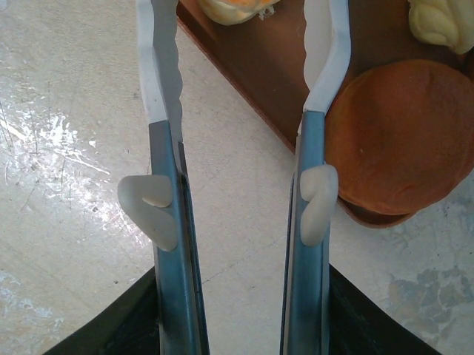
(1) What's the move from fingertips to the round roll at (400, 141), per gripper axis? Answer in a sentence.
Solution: To bring the fingertips to the round roll at (400, 141), the gripper must move 8 cm to the right, 2 cm up and 7 cm forward.
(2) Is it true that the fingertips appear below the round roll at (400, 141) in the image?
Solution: Yes.
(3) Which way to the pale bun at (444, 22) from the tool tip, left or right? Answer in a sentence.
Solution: To line up with the pale bun at (444, 22), the gripper must shift right.
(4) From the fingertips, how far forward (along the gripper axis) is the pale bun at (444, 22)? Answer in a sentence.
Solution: Counting only the direction the gripper points, the pale bun at (444, 22) is ahead of the jaw tips by 11 cm.
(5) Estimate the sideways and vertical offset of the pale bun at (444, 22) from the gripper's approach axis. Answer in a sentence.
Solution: Aligning the claw with the pale bun at (444, 22) in gripper coordinates takes 11 cm to the right and 7 cm up.
